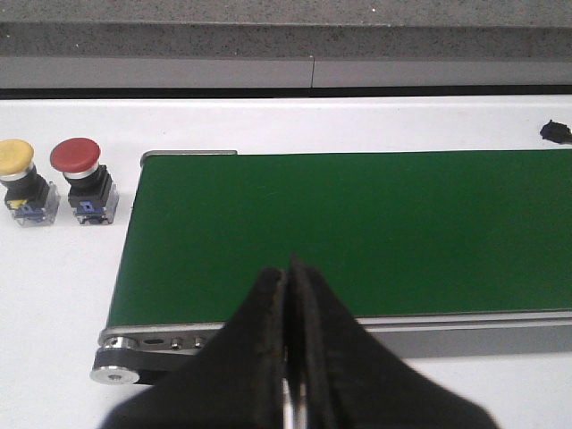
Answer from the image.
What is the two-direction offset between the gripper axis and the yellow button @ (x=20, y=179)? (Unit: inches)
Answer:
left 8.3 in, down 1.6 in
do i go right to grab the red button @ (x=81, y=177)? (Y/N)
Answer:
N
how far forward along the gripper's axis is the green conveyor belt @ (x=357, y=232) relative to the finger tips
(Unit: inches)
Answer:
7.7 in
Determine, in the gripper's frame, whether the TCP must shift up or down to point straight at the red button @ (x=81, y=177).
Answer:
down
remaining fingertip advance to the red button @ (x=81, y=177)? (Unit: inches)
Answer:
9.7 in
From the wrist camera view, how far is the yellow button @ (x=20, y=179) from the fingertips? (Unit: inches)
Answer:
12.8 in
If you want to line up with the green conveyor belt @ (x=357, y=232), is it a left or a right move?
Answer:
right
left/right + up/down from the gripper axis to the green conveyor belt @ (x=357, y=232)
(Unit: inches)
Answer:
right 2.2 in, down 2.6 in
